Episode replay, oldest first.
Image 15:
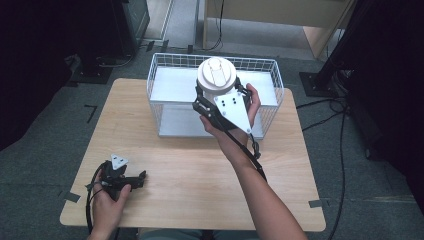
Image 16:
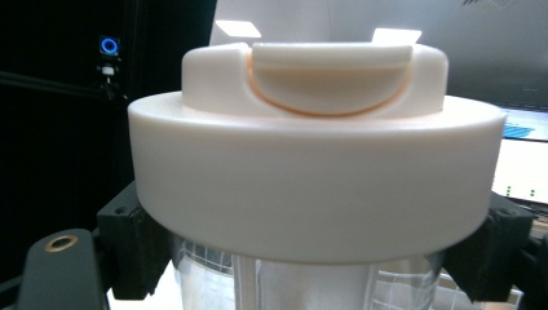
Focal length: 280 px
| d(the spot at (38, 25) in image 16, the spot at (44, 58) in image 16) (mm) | 111 |
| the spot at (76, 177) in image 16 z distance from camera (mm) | 1154 |
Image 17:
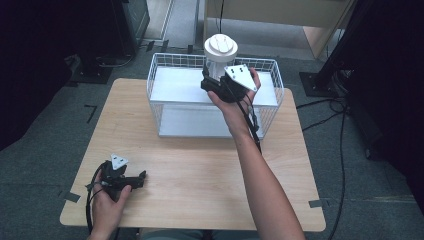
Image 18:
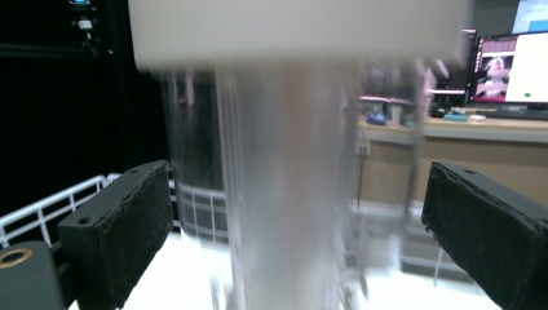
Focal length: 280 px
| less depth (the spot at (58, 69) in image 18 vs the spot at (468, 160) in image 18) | spot at (58, 69) in image 18 |
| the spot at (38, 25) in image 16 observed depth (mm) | 975 |
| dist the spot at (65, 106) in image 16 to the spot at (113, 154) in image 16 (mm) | 282 |
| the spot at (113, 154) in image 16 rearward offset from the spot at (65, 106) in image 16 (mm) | 202 |
